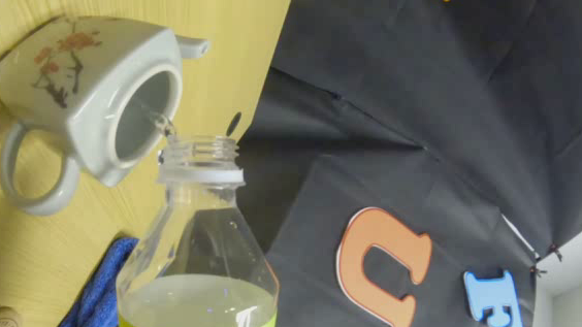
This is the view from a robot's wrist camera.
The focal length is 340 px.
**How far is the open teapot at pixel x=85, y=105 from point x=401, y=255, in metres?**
0.870 m

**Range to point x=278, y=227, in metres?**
0.689 m

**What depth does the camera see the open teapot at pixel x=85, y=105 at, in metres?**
0.077 m

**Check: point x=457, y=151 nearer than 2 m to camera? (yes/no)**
yes

